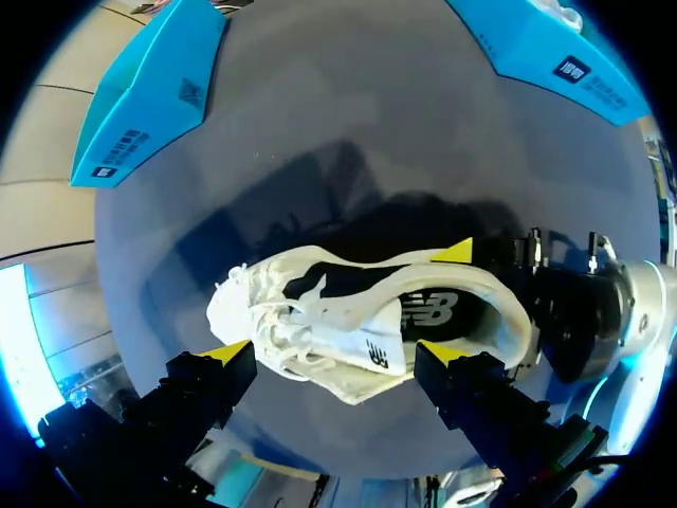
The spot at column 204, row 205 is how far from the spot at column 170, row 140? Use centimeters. Best guess: 15.4 centimeters.
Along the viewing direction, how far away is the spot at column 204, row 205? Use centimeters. Its depth is about 25.3 centimeters.
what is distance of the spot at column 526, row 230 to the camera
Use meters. The camera is 0.178 meters from the spot at column 526, row 230.
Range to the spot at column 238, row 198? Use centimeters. The spot at column 238, row 198 sits about 24.1 centimeters away.
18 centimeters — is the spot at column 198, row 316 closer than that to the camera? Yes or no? No.
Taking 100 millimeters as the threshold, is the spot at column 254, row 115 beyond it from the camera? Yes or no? Yes.
